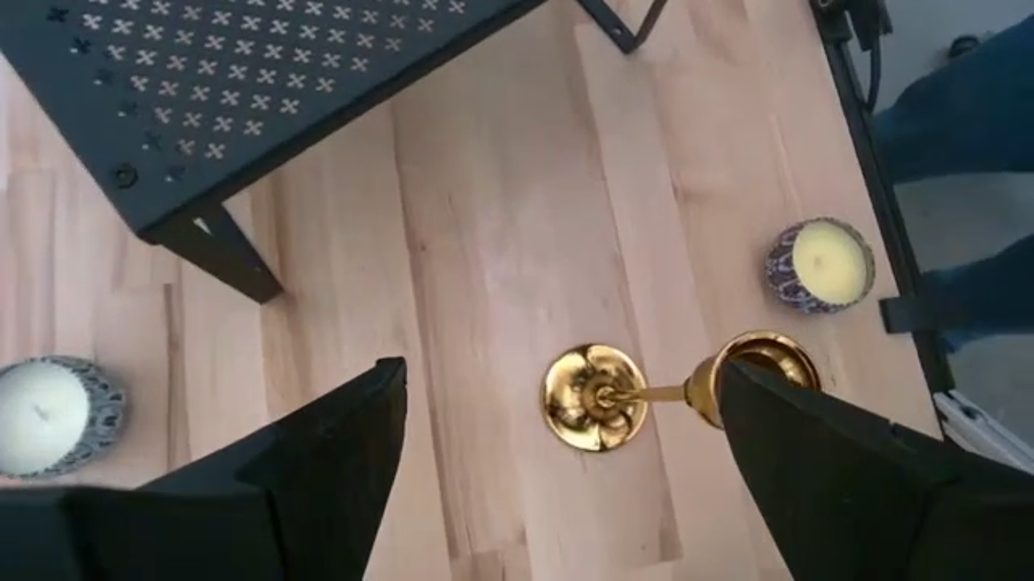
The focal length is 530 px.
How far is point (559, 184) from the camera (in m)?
0.357
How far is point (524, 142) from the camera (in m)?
0.360
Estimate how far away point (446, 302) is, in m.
0.332
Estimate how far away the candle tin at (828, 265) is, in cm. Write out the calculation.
Real span ~ 6.7 cm
Endpoints: (764, 265), (873, 265)
Apparent span = 873 - 764 = 109 px
Distance = focal length * real span / apparent span = 530 * 6.7 / 109 = 32.6 cm
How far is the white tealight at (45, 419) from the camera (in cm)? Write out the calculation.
Real span ~ 5.2 cm
Endpoints: (45, 363), (45, 468)
Apparent span = 468 - 363 = 105 px
Distance = focal length * real span / apparent span = 530 * 5.2 / 105 = 26.2 cm
